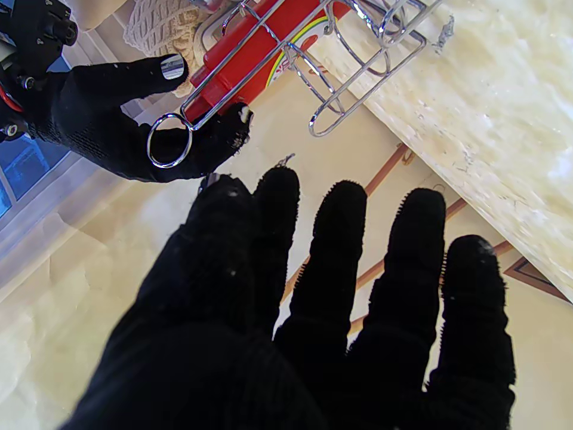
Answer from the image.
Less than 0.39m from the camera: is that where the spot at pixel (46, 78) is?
yes
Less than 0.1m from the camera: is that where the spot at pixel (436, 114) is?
no
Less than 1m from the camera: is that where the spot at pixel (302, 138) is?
yes
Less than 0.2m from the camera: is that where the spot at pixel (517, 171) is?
no
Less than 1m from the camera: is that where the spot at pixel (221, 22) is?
yes
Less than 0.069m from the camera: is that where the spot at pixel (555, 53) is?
no
